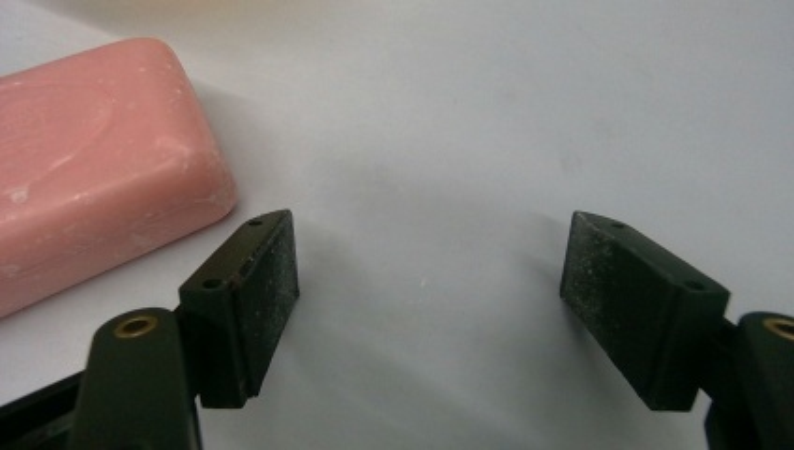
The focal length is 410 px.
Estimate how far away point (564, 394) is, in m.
0.095
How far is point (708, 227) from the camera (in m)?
0.116
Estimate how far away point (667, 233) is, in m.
0.115
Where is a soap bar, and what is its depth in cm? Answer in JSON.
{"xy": [117, 182], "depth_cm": 8.8}
